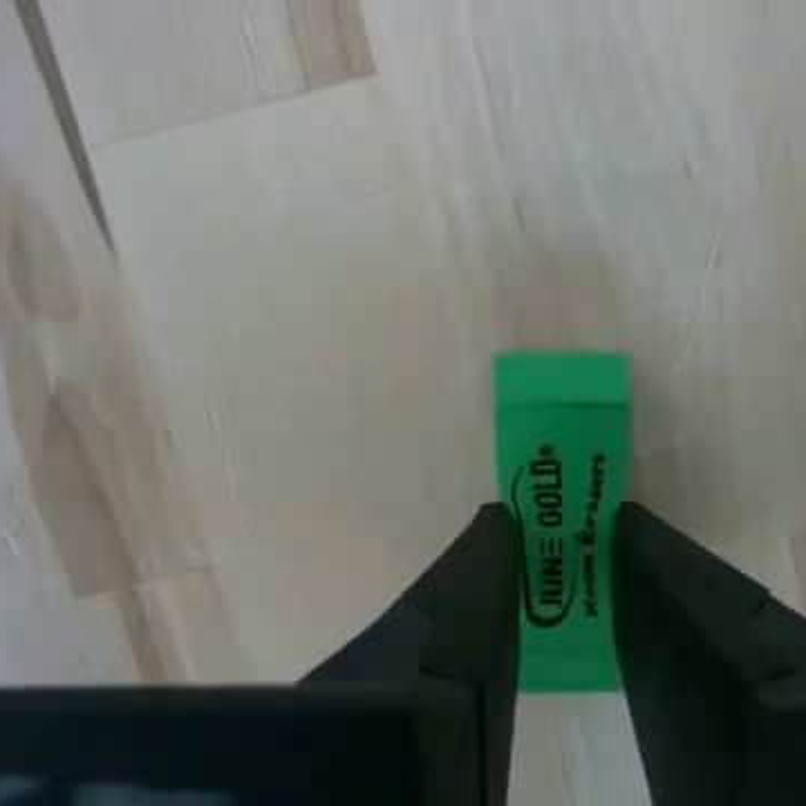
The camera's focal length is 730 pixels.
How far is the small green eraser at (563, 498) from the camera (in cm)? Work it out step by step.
True size ≈ 4.5 cm
Opposite edges: (563, 352), (563, 692)
Size in pixels = 692 − 352 = 340 px
Depth = focal length × true size / size in pixels = 730 × 4.5 / 340 = 9.7 cm
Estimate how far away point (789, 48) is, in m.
0.089
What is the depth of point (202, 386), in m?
0.095
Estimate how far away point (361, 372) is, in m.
0.095
